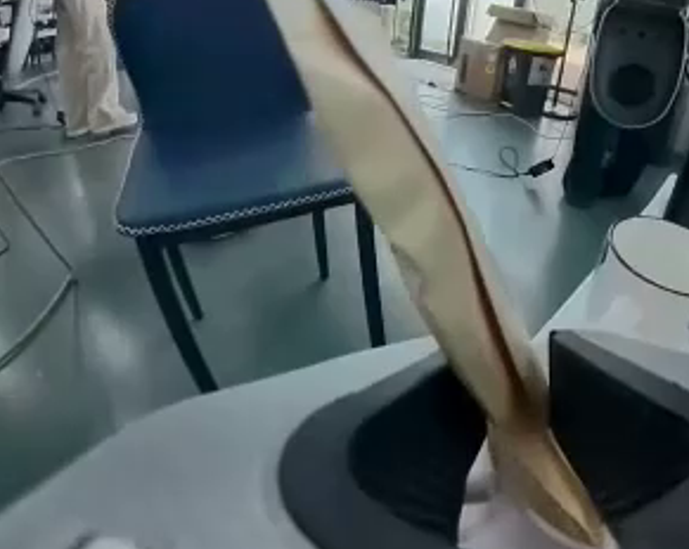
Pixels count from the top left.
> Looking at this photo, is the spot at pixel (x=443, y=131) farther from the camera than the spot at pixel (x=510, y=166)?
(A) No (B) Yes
B
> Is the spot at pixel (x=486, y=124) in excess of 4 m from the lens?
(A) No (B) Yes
A
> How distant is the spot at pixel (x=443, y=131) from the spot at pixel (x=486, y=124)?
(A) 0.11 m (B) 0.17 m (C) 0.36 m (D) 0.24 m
C
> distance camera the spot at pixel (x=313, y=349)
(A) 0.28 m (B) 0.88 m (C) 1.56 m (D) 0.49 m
B
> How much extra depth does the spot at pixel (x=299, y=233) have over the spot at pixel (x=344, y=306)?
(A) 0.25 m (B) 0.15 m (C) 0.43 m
A
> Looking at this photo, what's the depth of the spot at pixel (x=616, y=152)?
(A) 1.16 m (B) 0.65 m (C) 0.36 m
A
